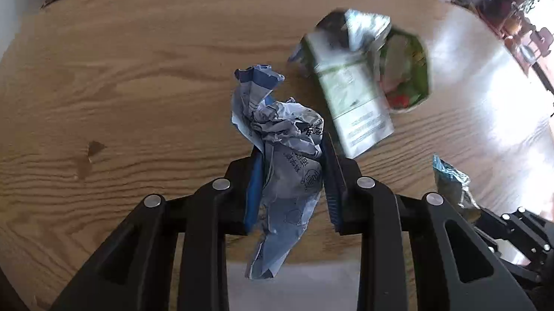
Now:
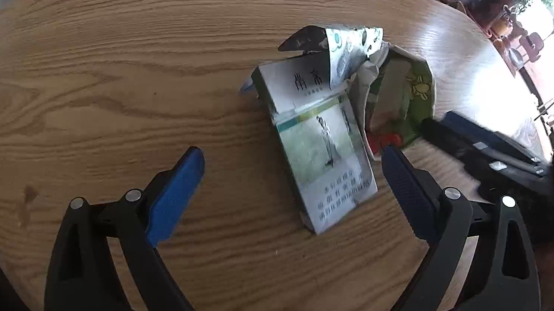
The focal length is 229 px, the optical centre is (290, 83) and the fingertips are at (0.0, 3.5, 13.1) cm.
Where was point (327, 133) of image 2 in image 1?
[352, 82]
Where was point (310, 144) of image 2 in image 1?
[341, 87]
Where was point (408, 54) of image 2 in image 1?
[406, 31]
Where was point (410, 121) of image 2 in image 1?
[413, 85]
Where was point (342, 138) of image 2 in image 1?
[363, 87]
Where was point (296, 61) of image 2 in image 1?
[328, 32]
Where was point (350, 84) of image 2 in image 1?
[366, 54]
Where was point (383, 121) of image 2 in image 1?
[394, 86]
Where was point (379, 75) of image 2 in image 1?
[385, 44]
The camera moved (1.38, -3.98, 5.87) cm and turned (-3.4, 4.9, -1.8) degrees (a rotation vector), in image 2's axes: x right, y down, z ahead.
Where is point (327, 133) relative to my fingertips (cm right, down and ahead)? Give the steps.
In image 1: (352, 82)
Lens distortion: small
Without the rotation = (352, 82) rotated by (3.4, -4.9, 1.8) degrees = (332, 70)
Parallax in y = 70 - 133 = -63 px
Pixels from centre = 70 - 83 = -13 px
Depth = (focal length * move down - pixels from centre * move ahead) / parallax = (229 * (-3.98) - (-13) * 5.87) / (-63) = (-911.42 - (-76.31)) / (-63) = -835.11 / (-63) = 13.3 cm
Right of the camera = (x - centre x) * depth / focal length = (327 - 290) * 13.3 / 229 = 2.1 cm
Down from the camera = (y - centre y) * depth / focal length = (133 - 83) * 13.3 / 229 = 2.9 cm
Offset = (right, down, depth) - fingertips = (2.1, 2.9, 13.3) - (0.0, 3.5, 13.1) = (2.1, -0.6, 0.2) cm
Would closing now pinch that exact spot? maybe
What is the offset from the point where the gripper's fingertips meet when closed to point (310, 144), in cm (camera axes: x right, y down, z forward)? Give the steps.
In image 1: (341, 87)
Lens distortion: small
Without the rotation = (341, 87) rotated by (3.4, -4.9, 1.8) degrees = (321, 75)
Parallax in y = 75 - 144 = -69 px
Pixels from centre = 75 - 83 = -8 px
Depth = (focal length * move down - pixels from centre * move ahead) / parallax = (229 * (-3.98) - (-8) * 5.87) / (-69) = (-911.42 - (-46.96)) / (-69) = -864.46 / (-69) = 12.5 cm
Right of the camera = (x - centre x) * depth / focal length = (310 - 290) * 12.5 / 229 = 1.1 cm
Down from the camera = (y - centre y) * depth / focal length = (144 - 83) * 12.5 / 229 = 3.3 cm
Offset = (right, down, depth) - fingertips = (1.1, 3.3, 12.5) - (0.0, 3.5, 13.1) = (1.1, -0.2, -0.6) cm
Would closing now pinch that exact spot? yes
